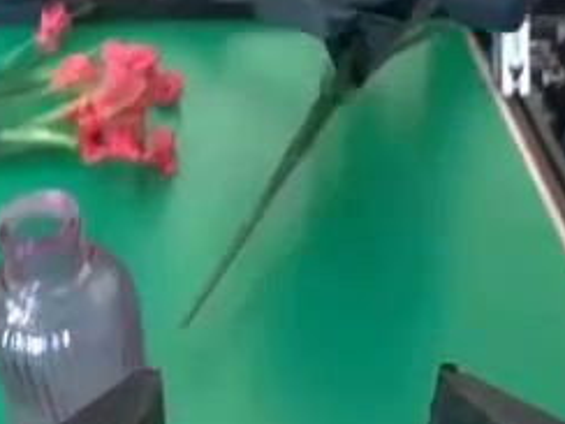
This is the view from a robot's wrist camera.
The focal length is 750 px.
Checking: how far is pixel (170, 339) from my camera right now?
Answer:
368 millimeters
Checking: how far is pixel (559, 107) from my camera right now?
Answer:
676 millimeters
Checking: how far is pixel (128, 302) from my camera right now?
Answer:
271 millimeters
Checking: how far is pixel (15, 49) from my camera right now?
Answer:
555 millimeters
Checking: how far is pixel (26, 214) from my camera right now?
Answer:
249 millimeters
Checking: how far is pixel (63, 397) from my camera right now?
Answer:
268 millimeters
